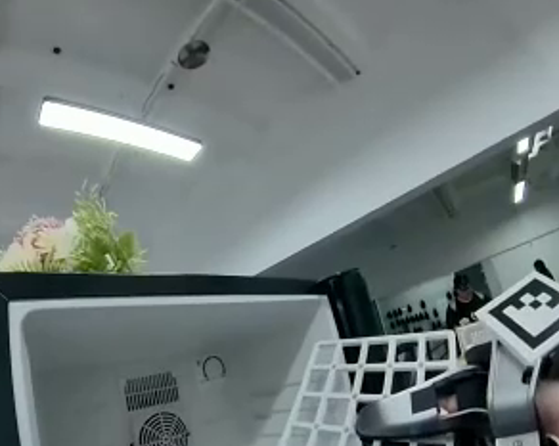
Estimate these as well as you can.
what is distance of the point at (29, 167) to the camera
246.2 centimetres.
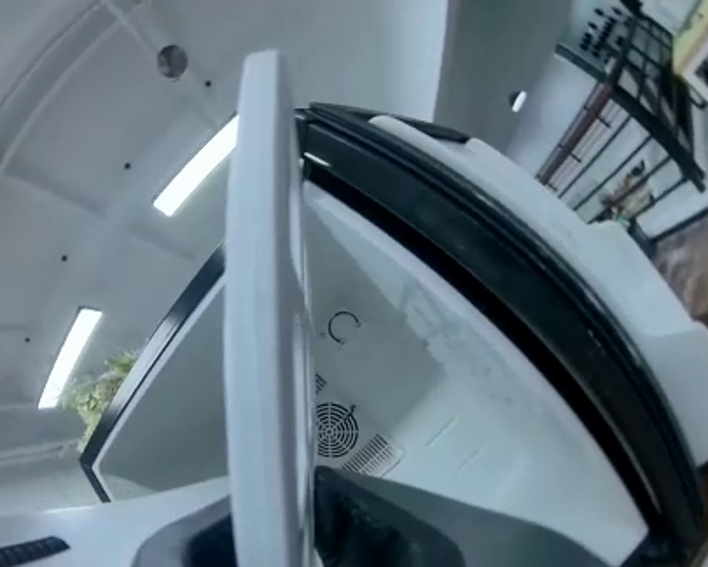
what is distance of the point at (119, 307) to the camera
242.6 centimetres.
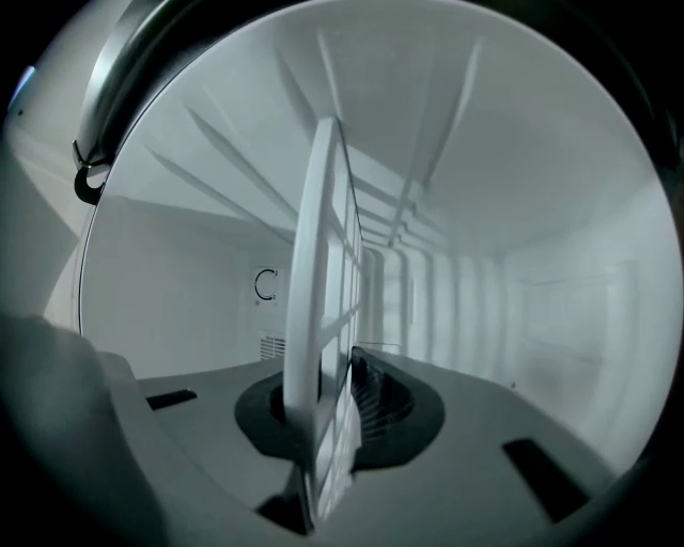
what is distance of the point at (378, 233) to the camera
15.3 centimetres.
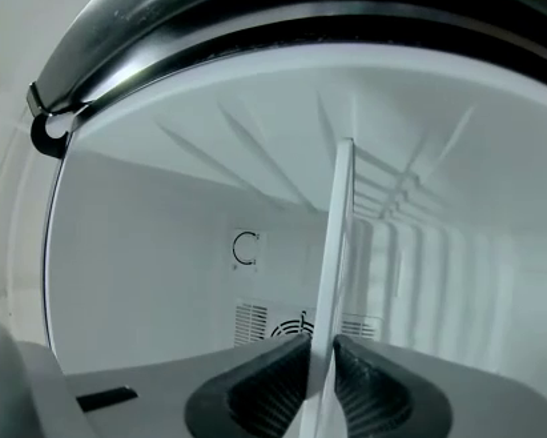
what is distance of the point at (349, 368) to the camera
7.0 centimetres.
